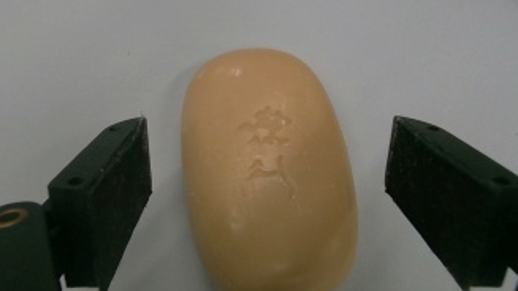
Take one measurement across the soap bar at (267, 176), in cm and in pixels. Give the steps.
Actual size ≈ 5.4 cm
Endpoints: (187, 189), (348, 165)
Size in pixels = √((348 − 187)² + (189 − 165)²) = 163 px
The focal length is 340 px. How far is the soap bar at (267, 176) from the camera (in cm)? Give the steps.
Depth = focal length × actual size ÷ size in pixels = 340 × 5.4 ÷ 163 = 11.3 cm
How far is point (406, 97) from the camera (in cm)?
15.0
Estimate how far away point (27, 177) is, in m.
0.13
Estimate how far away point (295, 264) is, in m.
0.10
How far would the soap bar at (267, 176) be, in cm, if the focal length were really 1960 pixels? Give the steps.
Depth = focal length × actual size ÷ size in pixels = 1960 × 5.4 ÷ 163 = 64.9 cm
